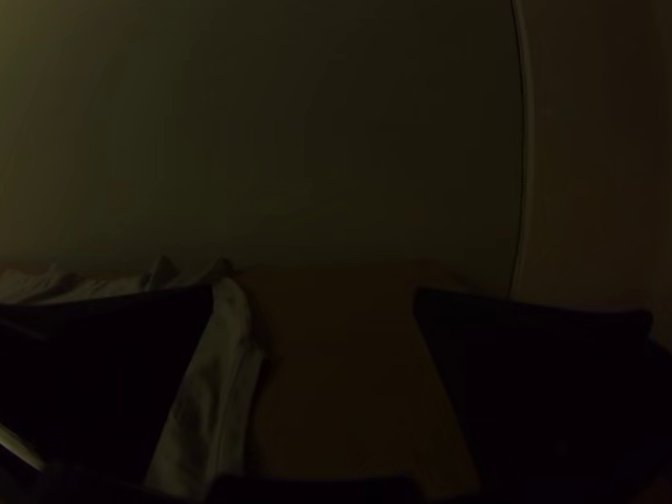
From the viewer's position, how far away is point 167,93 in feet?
1.528

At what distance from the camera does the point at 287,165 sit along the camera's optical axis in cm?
54.9

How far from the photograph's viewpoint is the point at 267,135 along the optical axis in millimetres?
526

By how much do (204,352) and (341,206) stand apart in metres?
0.370

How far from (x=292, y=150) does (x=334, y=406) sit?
0.431m

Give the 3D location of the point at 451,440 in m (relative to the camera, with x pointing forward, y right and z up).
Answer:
(0.207, 0.090, -0.148)

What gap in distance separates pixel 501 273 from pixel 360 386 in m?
0.589

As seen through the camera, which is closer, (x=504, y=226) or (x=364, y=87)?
(x=364, y=87)

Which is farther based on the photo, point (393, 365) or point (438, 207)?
point (438, 207)

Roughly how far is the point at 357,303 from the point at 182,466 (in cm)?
30.7

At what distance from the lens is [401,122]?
1.834 feet

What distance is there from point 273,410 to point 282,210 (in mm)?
393

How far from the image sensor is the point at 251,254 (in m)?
0.589

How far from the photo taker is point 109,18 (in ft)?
1.241

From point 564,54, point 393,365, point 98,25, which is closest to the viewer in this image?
point 393,365

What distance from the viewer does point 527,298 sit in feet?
2.343

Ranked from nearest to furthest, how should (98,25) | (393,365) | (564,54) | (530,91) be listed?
(393,365) → (98,25) → (564,54) → (530,91)

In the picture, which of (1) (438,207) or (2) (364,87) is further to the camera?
(1) (438,207)

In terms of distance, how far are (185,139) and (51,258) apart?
44.0 centimetres

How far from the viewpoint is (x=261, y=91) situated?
0.498 meters

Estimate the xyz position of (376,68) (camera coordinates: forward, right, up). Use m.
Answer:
(0.518, 0.080, 0.334)

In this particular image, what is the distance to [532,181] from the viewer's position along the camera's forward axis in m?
0.643

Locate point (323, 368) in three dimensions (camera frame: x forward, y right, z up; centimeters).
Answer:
(30.5, -1.1, -11.6)
